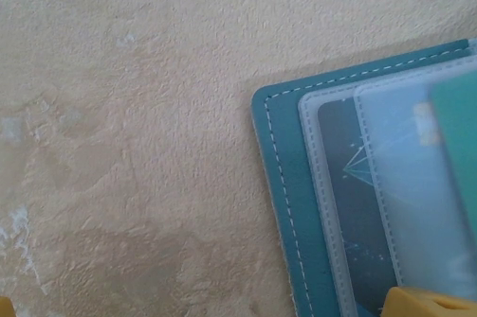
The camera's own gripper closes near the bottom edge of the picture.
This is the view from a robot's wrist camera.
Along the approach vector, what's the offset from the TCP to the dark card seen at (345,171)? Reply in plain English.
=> The forward offset of the dark card seen at (345,171) from the gripper's fingertips along the gripper's axis is 1.7 cm.
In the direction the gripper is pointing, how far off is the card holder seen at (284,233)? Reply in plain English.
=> Counting only the direction the gripper points, the card holder seen at (284,233) is ahead of the jaw tips by 1.4 cm.
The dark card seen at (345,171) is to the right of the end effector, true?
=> yes
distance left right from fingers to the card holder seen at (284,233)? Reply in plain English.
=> In the left-right direction, the card holder seen at (284,233) is displaced from the claw by 2.4 cm to the right.
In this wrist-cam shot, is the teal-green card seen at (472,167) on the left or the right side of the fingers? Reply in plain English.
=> With respect to the fingers, the teal-green card seen at (472,167) is located on the right.
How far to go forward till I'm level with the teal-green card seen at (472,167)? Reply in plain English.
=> Projected onto the approach axis, the distance from the fingertips to the teal-green card seen at (472,167) comes to 1.3 cm.
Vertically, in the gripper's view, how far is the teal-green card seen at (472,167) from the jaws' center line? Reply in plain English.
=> On the wrist cam picture, the teal-green card seen at (472,167) is away from where the fingers aim, vertically, by 3.4 cm up.
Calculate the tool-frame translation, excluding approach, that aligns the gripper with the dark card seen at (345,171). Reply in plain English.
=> The sideways and vertical offset from the gripper's axis to the dark card seen at (345,171) is 3.9 cm to the right and 3.0 cm up.
